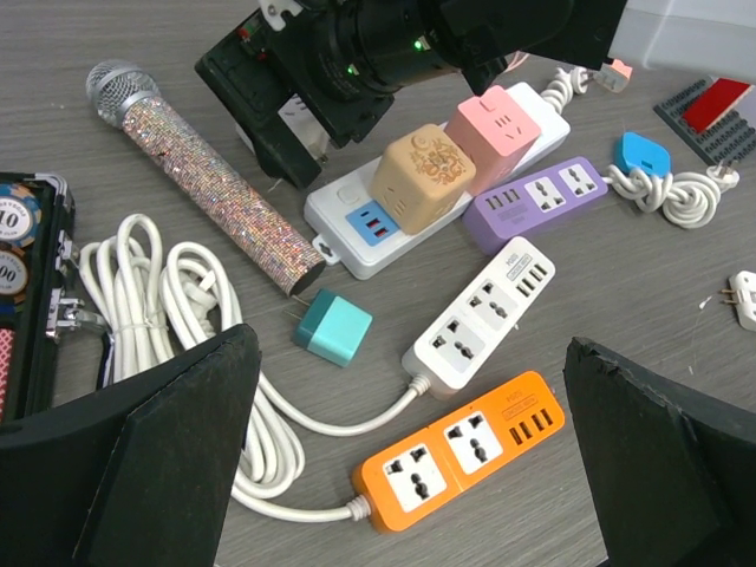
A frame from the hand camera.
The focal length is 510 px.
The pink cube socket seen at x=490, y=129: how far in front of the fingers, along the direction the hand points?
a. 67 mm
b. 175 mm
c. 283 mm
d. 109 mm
c.

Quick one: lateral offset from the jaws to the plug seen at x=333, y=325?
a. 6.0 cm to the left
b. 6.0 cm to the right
a.

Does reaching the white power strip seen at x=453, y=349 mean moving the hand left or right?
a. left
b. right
b.

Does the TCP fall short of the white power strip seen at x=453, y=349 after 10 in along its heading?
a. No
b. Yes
a.

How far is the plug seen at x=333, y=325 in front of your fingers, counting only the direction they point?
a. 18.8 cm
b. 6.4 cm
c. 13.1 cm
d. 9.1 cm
c.

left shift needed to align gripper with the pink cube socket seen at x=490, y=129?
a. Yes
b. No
b.

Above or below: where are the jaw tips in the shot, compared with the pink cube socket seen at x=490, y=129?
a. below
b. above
a.

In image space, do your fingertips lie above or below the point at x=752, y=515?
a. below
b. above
b.

